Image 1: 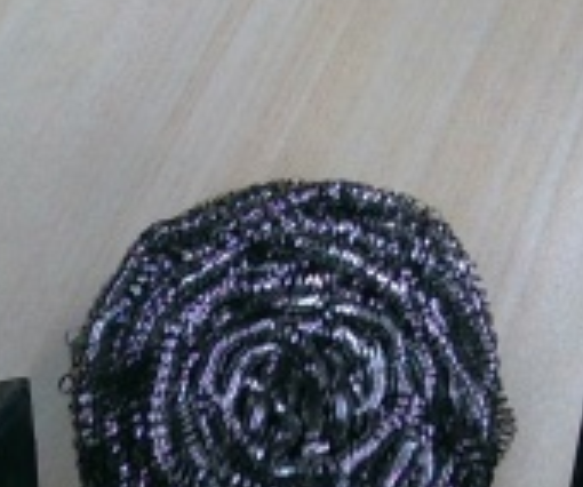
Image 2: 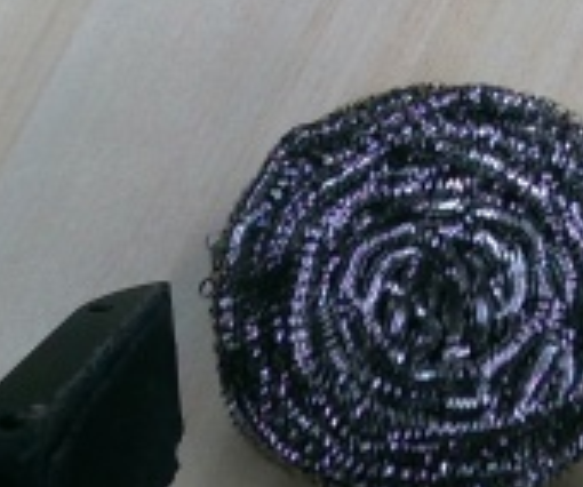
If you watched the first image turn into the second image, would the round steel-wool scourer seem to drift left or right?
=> right
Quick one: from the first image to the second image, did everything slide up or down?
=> up
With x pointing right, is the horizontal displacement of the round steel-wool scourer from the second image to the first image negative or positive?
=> negative
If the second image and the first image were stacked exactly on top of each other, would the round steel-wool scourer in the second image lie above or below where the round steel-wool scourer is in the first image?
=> above
